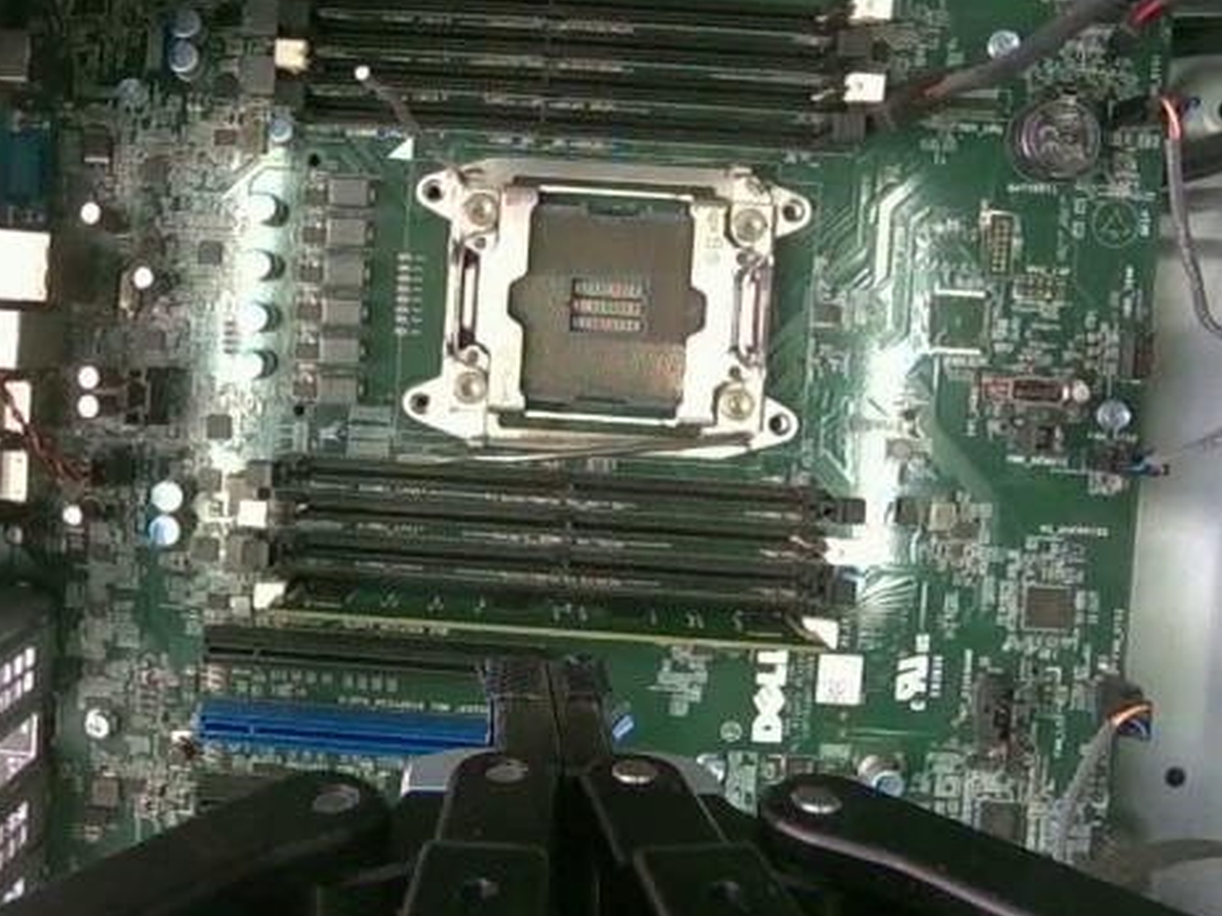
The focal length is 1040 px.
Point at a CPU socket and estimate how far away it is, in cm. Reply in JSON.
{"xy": [611, 286], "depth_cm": 27.3}
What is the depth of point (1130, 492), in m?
0.27
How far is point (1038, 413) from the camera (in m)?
0.27
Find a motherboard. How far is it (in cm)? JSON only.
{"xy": [523, 304], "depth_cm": 27.3}
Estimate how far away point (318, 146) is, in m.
0.28
